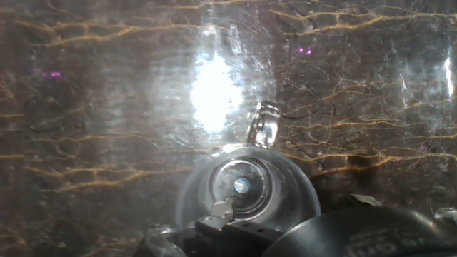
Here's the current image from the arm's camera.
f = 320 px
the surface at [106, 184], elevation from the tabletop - 0 millimetres
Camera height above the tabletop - 334 millimetres
